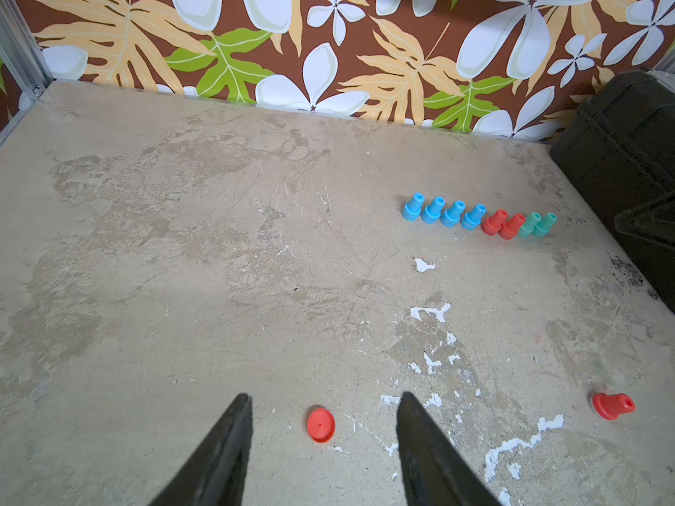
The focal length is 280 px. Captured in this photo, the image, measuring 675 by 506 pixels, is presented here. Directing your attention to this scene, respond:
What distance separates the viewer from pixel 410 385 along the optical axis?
0.312m

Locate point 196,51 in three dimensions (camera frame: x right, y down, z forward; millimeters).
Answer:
(-243, -325, 475)

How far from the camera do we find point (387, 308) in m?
0.355

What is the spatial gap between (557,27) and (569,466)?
0.666 metres

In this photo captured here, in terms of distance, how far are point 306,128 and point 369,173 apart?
0.146m

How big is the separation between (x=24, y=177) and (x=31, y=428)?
0.285 metres

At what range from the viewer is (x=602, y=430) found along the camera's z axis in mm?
336

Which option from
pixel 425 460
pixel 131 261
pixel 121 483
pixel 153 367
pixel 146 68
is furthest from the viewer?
pixel 146 68

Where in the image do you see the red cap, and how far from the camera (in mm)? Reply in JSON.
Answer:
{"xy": [321, 426], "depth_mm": 269}

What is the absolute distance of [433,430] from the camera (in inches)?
3.03

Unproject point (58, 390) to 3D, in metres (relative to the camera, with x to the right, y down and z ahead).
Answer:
(-0.241, 0.111, 0.237)

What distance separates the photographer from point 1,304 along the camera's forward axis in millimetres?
260

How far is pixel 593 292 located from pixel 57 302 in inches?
27.55

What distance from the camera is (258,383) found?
0.910 feet

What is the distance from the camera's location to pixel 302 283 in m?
0.347

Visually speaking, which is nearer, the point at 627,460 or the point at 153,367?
the point at 153,367

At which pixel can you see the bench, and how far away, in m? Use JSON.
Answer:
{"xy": [145, 285], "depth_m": 0.301}

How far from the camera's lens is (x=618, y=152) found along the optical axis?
1.742ft

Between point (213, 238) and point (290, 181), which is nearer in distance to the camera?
point (213, 238)
